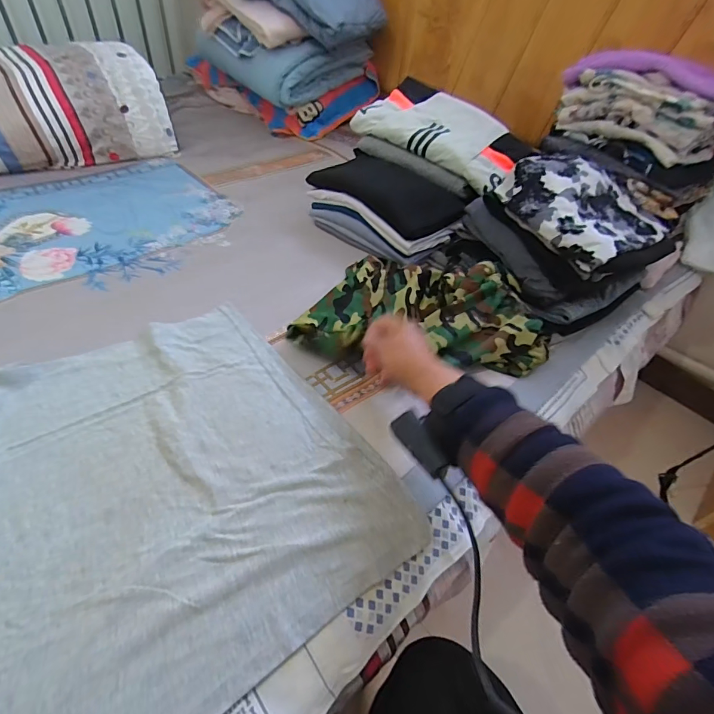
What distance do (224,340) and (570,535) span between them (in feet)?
1.632

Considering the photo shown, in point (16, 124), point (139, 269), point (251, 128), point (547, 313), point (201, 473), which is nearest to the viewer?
point (201, 473)

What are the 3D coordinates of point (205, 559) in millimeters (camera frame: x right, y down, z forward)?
(-150, 201, 393)

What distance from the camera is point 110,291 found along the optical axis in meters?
0.677

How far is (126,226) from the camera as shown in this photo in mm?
799

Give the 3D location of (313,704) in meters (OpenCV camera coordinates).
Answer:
(-0.039, 0.311, 0.355)

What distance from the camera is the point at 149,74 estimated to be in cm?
102.0

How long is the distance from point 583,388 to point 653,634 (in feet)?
1.609

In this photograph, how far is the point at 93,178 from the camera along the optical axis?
94.7 cm

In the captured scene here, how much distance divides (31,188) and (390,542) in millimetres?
1030

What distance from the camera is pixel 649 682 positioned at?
0.628 feet

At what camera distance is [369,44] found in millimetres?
1236

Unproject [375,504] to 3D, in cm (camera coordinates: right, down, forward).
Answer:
(2.0, 16.3, 44.4)

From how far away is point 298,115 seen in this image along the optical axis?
1.224 m

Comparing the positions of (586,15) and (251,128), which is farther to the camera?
(251,128)

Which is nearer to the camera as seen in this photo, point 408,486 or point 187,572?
point 187,572

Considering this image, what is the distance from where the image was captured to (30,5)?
127.7 centimetres

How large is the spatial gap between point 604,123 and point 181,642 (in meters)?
1.038

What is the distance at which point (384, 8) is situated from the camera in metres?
1.170

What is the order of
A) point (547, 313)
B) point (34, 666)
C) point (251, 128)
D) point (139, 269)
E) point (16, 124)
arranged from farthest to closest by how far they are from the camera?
point (251, 128), point (16, 124), point (139, 269), point (547, 313), point (34, 666)

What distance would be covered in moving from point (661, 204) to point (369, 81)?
97.7cm

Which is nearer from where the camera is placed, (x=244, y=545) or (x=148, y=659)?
(x=148, y=659)

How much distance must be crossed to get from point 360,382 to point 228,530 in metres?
0.256
